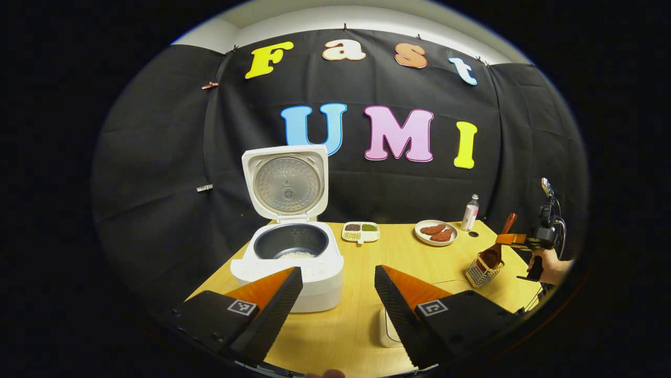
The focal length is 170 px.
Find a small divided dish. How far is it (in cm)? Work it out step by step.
Position in the image: (360, 232)
Opposite edges: (342, 233), (380, 233)
Span in pixels = 380 - 342 = 38 px
True span ≈ 16.3 cm
Distance = focal length × true span / span in pixels = 170 × 16.3 / 38 = 72.9 cm
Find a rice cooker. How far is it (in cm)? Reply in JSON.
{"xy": [291, 262], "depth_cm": 28.0}
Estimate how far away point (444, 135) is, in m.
0.65
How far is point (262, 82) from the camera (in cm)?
65.2
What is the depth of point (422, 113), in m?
0.65
